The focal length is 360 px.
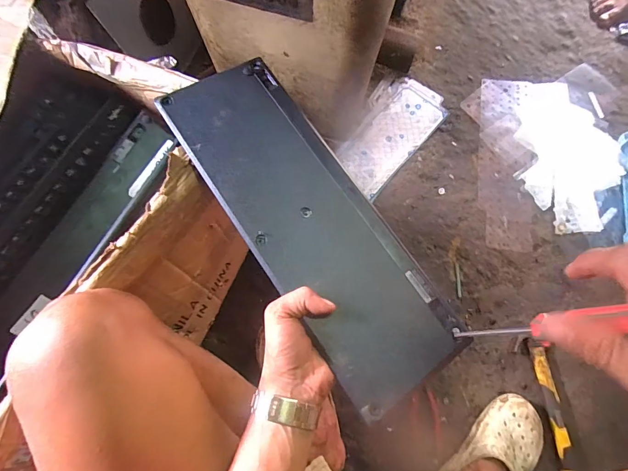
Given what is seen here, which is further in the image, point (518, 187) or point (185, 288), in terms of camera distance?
point (518, 187)

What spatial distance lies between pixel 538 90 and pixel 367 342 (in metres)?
0.846

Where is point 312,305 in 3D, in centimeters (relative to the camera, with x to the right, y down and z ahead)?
(-0.2, 6.7, 34.5)

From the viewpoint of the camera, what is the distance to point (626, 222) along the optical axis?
0.778 meters

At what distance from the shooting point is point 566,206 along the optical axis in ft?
2.583

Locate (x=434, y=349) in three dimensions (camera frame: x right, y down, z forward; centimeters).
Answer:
(11.9, 11.3, 35.9)

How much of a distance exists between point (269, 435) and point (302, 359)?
0.226 ft

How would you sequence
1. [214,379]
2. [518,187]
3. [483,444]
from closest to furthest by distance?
[214,379]
[483,444]
[518,187]

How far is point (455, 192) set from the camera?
81.5cm

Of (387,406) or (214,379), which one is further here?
(214,379)

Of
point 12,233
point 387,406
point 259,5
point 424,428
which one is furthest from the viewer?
point 424,428

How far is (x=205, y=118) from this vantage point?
0.415 meters

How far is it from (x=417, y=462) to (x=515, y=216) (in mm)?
537

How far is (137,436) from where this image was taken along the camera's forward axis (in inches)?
11.09

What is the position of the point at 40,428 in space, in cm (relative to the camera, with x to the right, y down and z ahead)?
(-20.2, 14.2, 26.8)

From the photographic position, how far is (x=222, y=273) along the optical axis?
582 mm

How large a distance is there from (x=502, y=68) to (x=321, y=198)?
30.47 inches

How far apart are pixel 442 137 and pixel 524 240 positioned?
0.292 metres

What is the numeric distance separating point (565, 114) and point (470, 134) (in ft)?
0.768

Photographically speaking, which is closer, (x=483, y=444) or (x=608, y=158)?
(x=483, y=444)

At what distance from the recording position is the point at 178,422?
310mm

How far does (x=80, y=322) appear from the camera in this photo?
279 mm

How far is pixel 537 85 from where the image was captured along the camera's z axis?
880 mm
